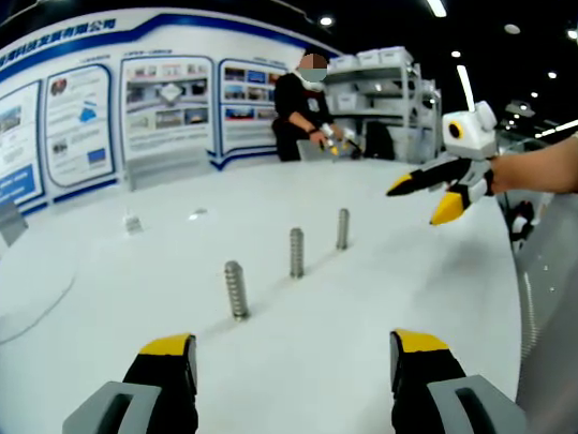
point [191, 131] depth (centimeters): 194
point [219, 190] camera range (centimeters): 71
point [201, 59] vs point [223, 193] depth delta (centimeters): 109
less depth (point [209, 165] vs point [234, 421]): point [234, 421]
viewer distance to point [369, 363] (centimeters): 14
